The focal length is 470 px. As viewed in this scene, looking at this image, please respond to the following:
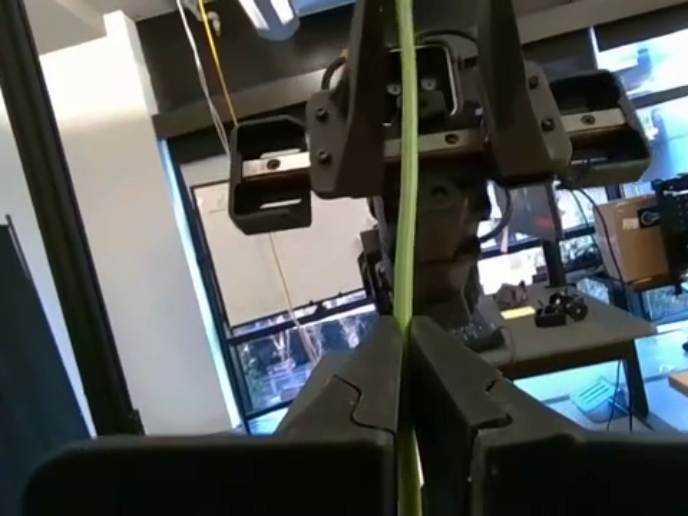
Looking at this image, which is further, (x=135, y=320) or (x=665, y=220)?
(x=135, y=320)

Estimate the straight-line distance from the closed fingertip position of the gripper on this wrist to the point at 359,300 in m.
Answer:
3.134

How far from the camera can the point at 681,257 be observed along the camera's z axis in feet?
6.464

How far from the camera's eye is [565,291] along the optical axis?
3.726ft

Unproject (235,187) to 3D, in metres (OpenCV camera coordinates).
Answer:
(-0.048, -0.032, 0.210)

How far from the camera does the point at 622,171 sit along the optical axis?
0.189 m

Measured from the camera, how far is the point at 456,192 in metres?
0.207

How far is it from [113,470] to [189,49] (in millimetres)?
3834

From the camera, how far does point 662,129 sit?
11.131 feet

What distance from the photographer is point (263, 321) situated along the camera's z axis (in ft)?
10.587

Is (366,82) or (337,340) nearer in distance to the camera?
(366,82)

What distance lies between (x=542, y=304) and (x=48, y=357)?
253.5 centimetres

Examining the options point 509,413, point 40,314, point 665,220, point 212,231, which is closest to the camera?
point 509,413

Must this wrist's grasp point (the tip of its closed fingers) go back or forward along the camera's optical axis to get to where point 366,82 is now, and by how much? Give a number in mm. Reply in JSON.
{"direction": "forward", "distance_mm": 47}

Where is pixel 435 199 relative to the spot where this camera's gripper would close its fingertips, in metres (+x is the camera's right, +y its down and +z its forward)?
(0.026, -0.045, 0.100)

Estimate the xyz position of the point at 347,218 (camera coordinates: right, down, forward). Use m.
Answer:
(0.029, -0.269, 3.175)

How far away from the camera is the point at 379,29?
0.144m

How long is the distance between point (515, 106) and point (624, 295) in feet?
8.568

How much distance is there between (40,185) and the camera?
0.513 m

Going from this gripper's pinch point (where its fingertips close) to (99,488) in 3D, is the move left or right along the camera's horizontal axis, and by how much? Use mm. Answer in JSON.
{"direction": "left", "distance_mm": 34}

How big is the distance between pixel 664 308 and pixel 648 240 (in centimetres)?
152.0

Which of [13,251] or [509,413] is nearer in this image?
[509,413]

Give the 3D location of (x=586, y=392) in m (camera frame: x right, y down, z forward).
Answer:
(1.480, 0.816, 2.740)

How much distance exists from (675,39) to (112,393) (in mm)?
4321

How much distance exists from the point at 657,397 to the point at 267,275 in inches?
98.01

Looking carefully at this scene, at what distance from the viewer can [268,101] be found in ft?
11.044

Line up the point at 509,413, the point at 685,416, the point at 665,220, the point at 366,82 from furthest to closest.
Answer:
the point at 685,416 > the point at 665,220 > the point at 366,82 > the point at 509,413
